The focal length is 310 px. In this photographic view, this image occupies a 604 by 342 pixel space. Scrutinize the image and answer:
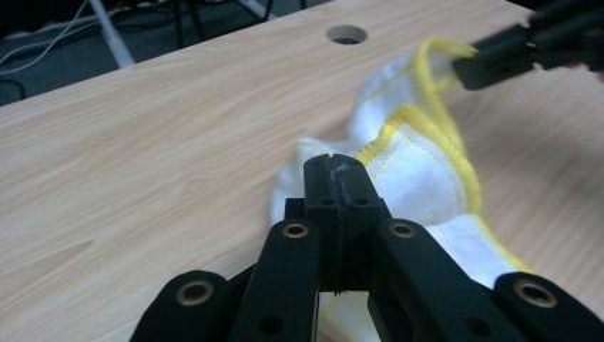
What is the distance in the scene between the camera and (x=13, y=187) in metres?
0.231

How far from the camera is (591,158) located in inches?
9.77

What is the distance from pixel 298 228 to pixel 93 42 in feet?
6.410

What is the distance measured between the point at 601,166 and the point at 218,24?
5.579ft

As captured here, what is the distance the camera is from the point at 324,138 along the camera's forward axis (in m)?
0.262

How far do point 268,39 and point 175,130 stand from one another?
0.569 ft

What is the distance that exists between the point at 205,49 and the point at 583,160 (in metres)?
0.379

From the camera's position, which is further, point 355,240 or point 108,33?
point 108,33

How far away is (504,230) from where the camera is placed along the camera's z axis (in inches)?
8.16

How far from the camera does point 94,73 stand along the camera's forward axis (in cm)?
139.4

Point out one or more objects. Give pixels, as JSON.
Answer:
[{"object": "yellow hem", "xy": [456, 164]}]

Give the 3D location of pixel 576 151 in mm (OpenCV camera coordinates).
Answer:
(226, -16, 253)

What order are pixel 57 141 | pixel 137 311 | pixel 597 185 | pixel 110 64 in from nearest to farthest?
1. pixel 137 311
2. pixel 597 185
3. pixel 57 141
4. pixel 110 64

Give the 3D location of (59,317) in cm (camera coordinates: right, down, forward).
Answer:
(-13.7, 8.2, 17.3)

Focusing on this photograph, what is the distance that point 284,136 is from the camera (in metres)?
0.265

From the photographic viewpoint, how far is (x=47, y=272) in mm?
189

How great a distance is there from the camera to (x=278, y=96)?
0.300 meters

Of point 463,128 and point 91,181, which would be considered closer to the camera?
point 91,181
